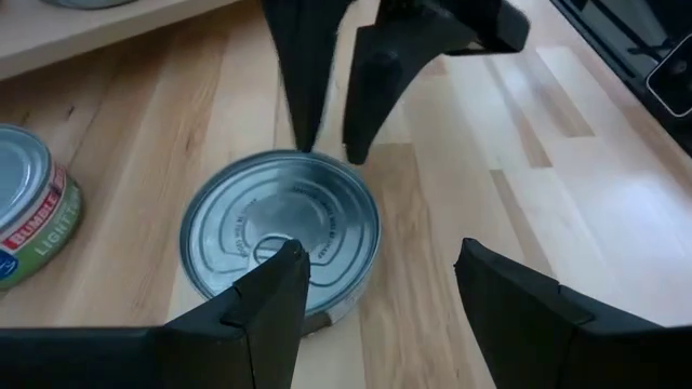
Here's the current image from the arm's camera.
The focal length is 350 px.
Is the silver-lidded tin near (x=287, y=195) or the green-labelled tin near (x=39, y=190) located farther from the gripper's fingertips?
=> the green-labelled tin
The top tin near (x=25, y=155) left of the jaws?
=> yes
